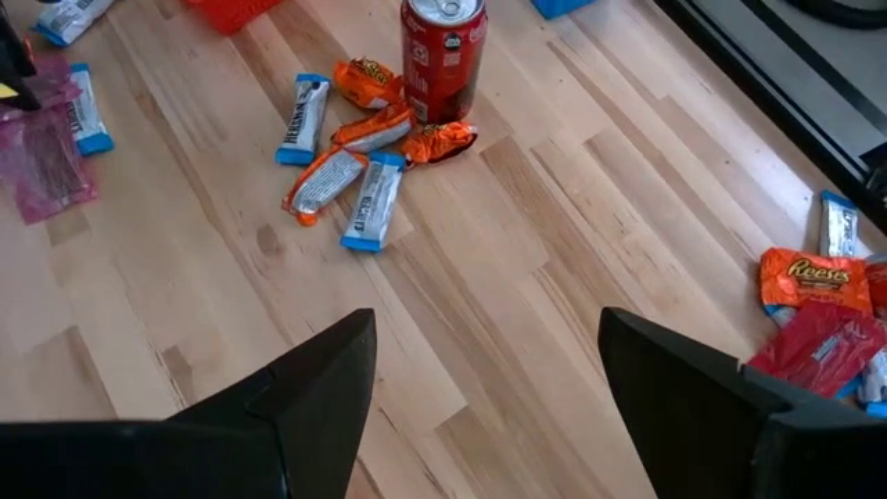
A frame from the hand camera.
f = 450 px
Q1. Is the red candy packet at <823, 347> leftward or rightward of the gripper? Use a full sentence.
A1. The lateral correction needed for the red candy packet at <823, 347> is to the right.

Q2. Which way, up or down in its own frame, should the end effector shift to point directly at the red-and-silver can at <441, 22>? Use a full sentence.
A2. In the tool frame, pointing straight at the red-and-silver can at <441, 22> requires the gripper to move up.

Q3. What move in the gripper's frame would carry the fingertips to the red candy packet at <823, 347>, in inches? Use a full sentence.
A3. The hand-frame displacement from the fingertips to the red candy packet at <823, 347> is 11.6 in right, 5.8 in down and 8.6 in forward.

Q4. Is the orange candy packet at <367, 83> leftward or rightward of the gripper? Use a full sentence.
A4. The lateral correction needed for the orange candy packet at <367, 83> is to the left.

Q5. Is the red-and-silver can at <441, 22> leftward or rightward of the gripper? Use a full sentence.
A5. The lateral correction needed for the red-and-silver can at <441, 22> is to the left.

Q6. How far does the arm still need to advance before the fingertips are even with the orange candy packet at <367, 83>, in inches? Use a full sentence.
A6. The orange candy packet at <367, 83> lies ahead of the gripper tips, along the gripper axis, by 13.0 in.

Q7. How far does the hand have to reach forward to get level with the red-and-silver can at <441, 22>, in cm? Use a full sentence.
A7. Depth-wise, along the approach, the red-and-silver can at <441, 22> lies in front of the fingers by 24.8 cm.

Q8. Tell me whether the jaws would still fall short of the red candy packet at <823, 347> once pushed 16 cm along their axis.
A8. Yes

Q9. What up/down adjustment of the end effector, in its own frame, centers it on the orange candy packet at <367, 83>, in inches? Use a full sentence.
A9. The gripper's vertical error to the orange candy packet at <367, 83>, expressed in its own frame, is 2.1 in up.

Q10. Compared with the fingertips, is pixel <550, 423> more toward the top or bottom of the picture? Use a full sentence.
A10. Pixel <550, 423> is nearer the bottom of the picture than the fingertips.

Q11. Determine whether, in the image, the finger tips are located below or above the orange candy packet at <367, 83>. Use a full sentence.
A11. The finger tips appear below the orange candy packet at <367, 83> in the image.

